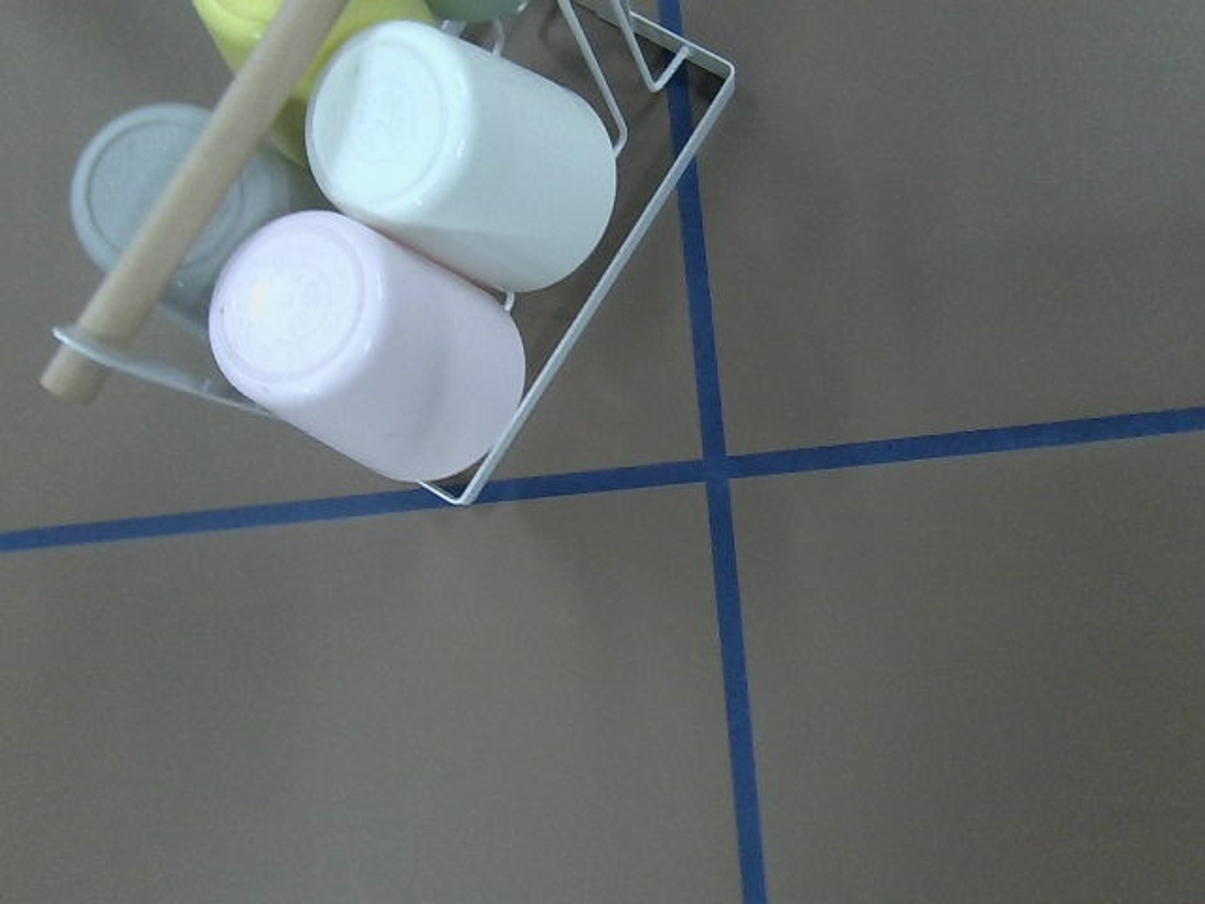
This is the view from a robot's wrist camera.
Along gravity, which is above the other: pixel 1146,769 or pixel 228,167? pixel 228,167
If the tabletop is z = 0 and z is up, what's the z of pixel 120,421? 0 mm
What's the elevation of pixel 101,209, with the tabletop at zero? 162 mm
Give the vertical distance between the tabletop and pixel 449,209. 147 mm
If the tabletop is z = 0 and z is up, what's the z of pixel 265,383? 161 mm
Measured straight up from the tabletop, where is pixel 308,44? 164 mm
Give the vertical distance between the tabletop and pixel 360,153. 155 mm
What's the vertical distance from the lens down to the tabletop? 376 mm
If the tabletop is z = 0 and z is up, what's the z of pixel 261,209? 145 mm
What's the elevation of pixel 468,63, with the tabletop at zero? 155 mm
